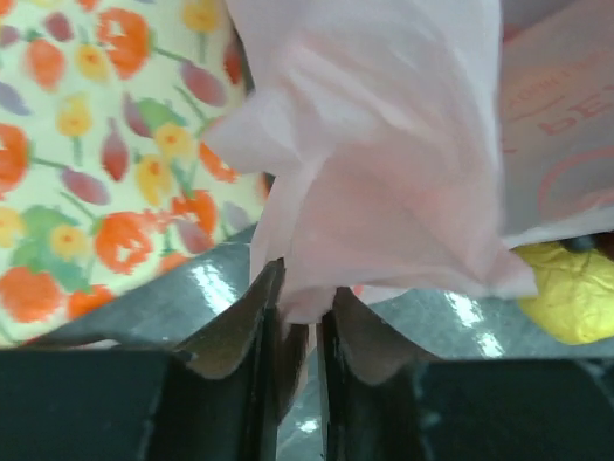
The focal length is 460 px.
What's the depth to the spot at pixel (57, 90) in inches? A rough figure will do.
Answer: approx. 11 in
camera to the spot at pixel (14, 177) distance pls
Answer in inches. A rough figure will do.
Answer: approx. 11 in
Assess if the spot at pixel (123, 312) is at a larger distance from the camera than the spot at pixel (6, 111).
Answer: yes
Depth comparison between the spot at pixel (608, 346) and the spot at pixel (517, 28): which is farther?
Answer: the spot at pixel (608, 346)
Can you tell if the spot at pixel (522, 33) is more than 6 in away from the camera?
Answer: yes
